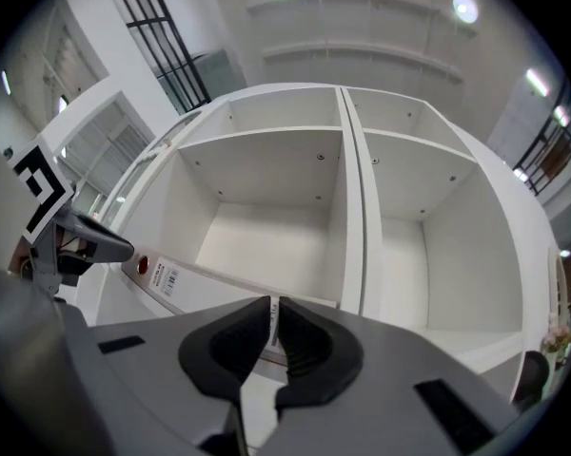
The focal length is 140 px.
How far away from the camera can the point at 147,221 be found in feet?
0.82

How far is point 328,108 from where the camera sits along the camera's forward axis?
1.328 feet

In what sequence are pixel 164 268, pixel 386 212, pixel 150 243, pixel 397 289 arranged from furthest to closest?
pixel 386 212 > pixel 397 289 > pixel 150 243 > pixel 164 268

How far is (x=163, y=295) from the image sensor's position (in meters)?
0.12

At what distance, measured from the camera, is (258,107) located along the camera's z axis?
0.45m

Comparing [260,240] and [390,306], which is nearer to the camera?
[390,306]

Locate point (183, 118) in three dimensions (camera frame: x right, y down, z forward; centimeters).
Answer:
(-43.4, -47.9, 44.7)

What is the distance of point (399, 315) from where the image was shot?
0.864ft

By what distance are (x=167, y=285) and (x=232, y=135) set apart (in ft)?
0.95

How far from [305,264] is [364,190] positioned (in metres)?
0.26

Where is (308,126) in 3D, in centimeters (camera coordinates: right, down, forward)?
(4.3, -17.9, 22.3)

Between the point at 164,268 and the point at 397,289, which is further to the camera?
the point at 397,289

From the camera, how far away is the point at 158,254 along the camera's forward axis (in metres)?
0.15

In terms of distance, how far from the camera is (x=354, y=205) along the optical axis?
0.14 metres

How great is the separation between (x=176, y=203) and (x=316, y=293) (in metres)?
0.43

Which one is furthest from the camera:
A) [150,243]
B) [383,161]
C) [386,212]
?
[386,212]

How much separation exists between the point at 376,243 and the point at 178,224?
1.438 feet

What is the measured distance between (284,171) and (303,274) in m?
0.25

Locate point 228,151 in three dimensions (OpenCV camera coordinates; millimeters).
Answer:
(-127, -175, 292)

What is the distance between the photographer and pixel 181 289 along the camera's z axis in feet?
0.41

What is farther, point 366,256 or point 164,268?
point 164,268

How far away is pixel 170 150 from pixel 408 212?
2.112 ft

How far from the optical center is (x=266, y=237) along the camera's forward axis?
1.354ft
